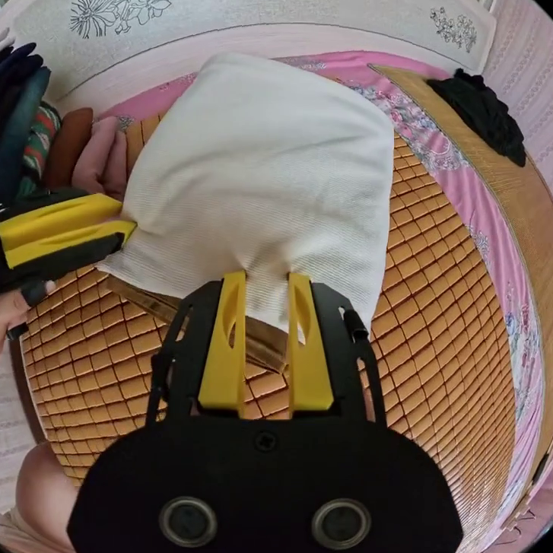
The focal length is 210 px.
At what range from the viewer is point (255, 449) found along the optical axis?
43 millimetres

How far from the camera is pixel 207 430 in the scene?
0.150 feet

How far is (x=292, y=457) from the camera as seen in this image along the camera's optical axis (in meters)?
0.041

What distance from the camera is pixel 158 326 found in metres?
0.209

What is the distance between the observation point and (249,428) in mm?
47

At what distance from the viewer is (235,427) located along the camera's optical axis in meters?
0.047

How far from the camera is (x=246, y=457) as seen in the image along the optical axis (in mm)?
41

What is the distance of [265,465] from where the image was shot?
0.128 ft

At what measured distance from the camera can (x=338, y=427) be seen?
48 mm

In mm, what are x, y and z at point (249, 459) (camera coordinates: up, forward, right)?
(-44, 40, -6)
